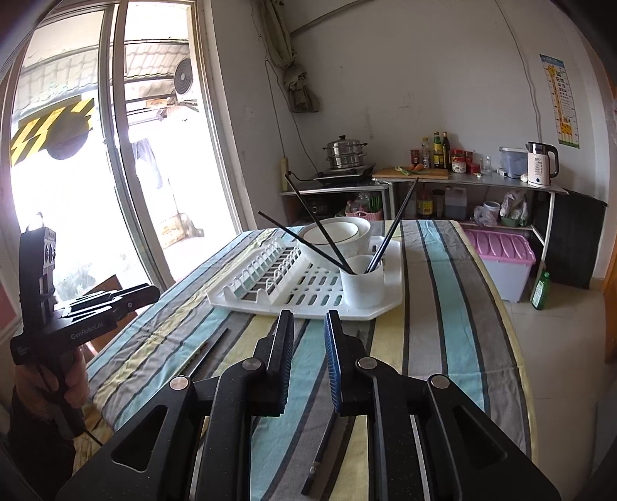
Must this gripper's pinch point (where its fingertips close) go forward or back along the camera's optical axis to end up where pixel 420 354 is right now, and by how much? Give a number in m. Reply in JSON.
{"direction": "forward", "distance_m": 0.135}

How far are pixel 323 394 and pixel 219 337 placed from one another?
20.7 cm

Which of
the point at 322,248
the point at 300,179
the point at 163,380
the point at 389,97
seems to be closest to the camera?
the point at 163,380

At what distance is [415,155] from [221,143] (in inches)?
50.22

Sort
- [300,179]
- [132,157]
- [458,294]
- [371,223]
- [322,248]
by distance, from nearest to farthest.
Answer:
[458,294]
[322,248]
[371,223]
[132,157]
[300,179]

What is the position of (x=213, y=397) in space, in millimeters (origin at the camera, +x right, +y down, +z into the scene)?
(-32, 47, 66)

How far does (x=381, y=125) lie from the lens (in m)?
1.46

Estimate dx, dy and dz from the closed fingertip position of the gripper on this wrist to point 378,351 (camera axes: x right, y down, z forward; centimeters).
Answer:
(9.4, 8.7, 15.9)

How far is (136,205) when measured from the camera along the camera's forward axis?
0.90 meters

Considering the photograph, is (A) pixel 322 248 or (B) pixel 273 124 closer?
(A) pixel 322 248

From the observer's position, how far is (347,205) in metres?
1.51

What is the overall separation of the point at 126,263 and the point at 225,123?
3.193ft

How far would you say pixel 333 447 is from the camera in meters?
0.18

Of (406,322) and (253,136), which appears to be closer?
(406,322)

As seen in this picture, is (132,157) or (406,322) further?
(132,157)

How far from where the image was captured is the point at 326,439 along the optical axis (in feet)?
0.63

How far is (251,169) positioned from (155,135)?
2103mm

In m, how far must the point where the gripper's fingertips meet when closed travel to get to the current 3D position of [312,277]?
0.36

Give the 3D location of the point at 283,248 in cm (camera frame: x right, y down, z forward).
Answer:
(-6.2, -2.7, 64.0)

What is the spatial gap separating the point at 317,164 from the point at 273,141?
50.3cm

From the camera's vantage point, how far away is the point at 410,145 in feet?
4.65

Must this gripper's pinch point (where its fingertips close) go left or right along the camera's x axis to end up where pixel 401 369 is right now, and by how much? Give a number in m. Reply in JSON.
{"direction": "right", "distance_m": 0.114}

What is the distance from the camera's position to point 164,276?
106.7 centimetres

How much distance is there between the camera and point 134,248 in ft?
3.17

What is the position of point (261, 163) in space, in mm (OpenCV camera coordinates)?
(-289, -607, 1421)

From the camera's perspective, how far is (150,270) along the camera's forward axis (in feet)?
3.36

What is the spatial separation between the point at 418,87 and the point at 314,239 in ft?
4.99
